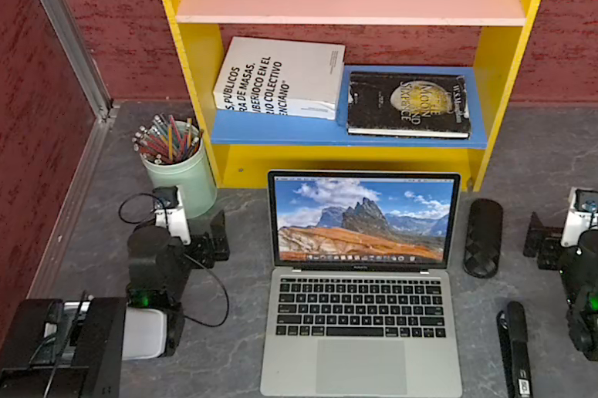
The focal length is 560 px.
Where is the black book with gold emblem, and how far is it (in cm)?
(407, 106), 100.9 cm
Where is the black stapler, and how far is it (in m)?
(520, 388), 0.821 m
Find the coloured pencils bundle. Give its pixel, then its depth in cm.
(167, 139), 96.7 cm
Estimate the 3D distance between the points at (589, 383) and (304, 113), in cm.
64.0
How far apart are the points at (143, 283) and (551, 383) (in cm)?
62.7
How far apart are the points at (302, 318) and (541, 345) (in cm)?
38.7
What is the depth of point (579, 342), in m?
0.723
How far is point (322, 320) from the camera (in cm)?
91.1
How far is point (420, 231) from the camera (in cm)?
92.2
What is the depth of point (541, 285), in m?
0.967
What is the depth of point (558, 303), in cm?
95.4
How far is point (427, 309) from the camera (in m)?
0.923
